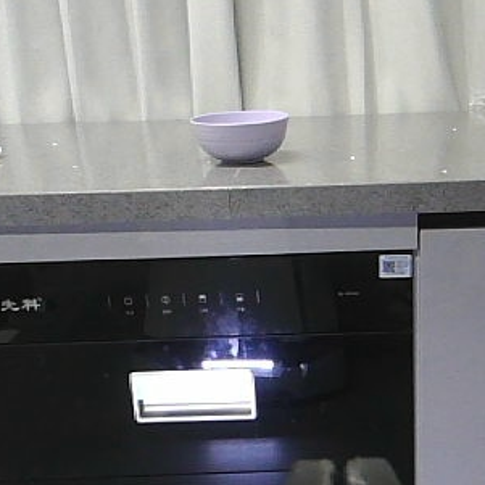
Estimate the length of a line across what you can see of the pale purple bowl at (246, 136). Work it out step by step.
True size: about 11.6 cm
Edge pixels: (195, 136), (284, 136)
Apparent size = 284 - 195 = 89 px
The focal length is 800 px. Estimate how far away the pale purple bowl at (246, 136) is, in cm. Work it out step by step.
Depth = focal length * true size / apparent size = 800 * 11.6 / 89 = 104.3 cm
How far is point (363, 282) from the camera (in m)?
1.010
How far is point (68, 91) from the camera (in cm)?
154.6
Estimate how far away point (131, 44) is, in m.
1.518
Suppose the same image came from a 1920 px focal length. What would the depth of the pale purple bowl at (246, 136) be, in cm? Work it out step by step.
Depth = focal length * true size / apparent size = 1920 * 11.6 / 89 = 250.2 cm
